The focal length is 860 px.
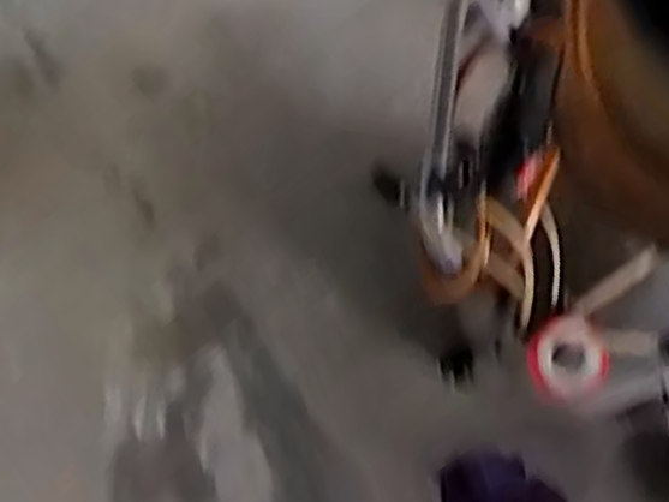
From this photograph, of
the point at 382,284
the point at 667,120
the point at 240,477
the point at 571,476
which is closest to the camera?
the point at 667,120

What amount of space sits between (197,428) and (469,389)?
1.624ft

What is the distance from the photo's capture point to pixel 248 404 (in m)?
1.57

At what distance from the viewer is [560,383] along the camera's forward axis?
76.8 centimetres

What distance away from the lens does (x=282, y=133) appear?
1.87m

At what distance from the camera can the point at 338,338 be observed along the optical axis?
1.65m

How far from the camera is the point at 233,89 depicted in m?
1.88

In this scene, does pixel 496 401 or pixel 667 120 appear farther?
pixel 496 401

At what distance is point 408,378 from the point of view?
1.48 m

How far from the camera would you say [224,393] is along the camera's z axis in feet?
5.15

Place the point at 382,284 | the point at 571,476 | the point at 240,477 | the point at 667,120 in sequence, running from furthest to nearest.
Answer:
the point at 382,284 > the point at 240,477 > the point at 571,476 > the point at 667,120

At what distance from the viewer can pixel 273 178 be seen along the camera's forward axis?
6.103 ft

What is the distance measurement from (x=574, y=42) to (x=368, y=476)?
3.452 ft

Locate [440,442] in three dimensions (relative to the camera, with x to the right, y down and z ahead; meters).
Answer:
(0.182, 0.330, 1.478)

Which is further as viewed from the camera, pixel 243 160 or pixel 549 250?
pixel 243 160

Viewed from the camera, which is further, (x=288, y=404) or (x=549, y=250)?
(x=288, y=404)

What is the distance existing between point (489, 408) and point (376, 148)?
28.91 inches

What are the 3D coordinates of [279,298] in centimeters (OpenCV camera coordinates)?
(-10.4, 9.0, 163.8)

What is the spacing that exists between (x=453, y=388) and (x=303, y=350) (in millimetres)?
314

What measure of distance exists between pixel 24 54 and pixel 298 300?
0.77 m

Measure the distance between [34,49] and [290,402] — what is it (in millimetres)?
903

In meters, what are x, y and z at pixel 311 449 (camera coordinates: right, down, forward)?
(-0.041, 0.361, 1.570)

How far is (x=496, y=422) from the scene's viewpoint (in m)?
1.42
